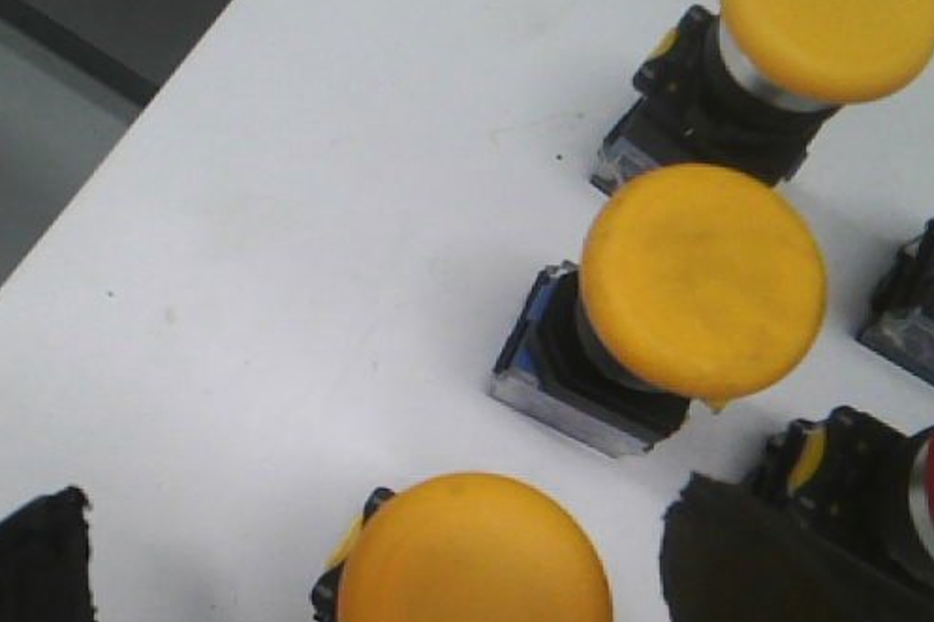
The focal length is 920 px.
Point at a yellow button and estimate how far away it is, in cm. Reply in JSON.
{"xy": [474, 600], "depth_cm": 12.7}
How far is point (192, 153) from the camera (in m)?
0.223
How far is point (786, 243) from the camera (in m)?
0.145
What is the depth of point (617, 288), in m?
0.142
